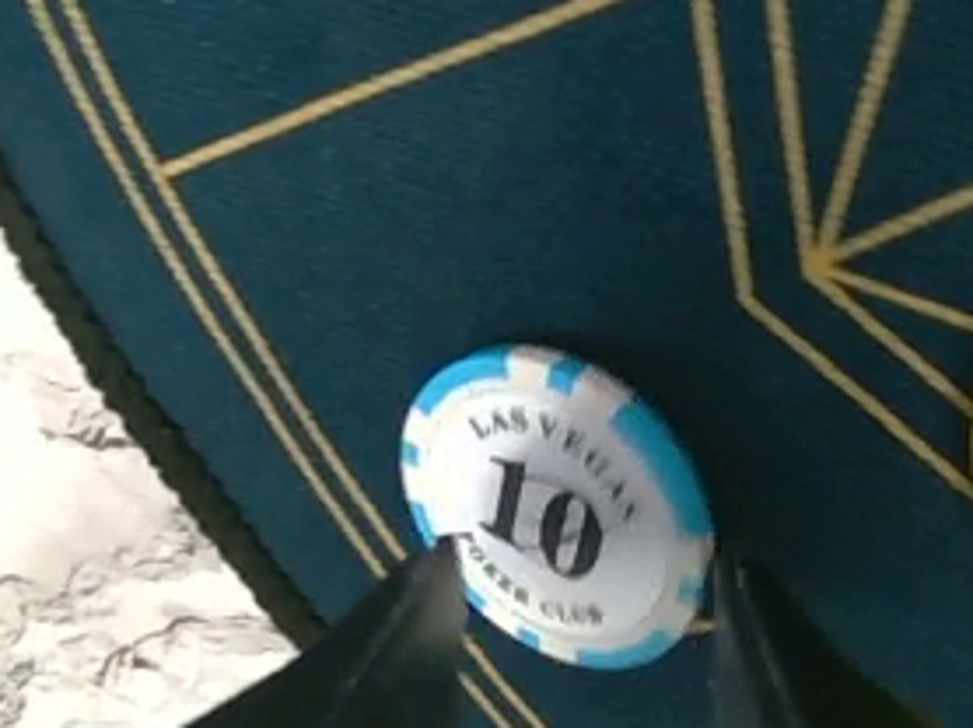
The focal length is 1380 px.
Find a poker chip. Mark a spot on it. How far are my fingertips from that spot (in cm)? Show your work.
Where the fingertips would meet: at (586, 583), depth: about 14.9 cm
Poker chip: at (561, 488), depth: about 15.1 cm
Ahead = object depth - fingertip depth = 15.1 - 14.9 = 0.2 cm
Right of the fingertips: about -0.3 cm
Down from the fingertips: about -1.0 cm
Total distance = sqrt(ahead^2 + right^2 + down^2) = sqrt(0.2^2 + (-0.3)^2 + (-1.0)^2) = 1.1 cm
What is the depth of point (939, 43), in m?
0.120
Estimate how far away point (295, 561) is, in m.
0.181
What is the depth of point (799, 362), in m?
0.140
